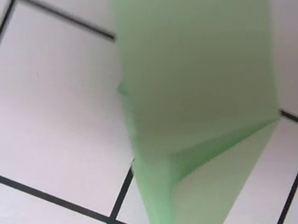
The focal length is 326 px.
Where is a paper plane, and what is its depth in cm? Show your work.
Pixel: (198, 90)
Edges: (127, 130), (279, 111)
Size in pixels = √((279 − 127)² + (130 − 111)²) = 153 px
True size ≈ 9.5 cm
Distance from the camera = focal length × true size / size in pixels = 326 × 9.5 / 153 = 20.2 cm
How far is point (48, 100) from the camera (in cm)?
18.7
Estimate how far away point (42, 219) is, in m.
0.189
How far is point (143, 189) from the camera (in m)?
0.194
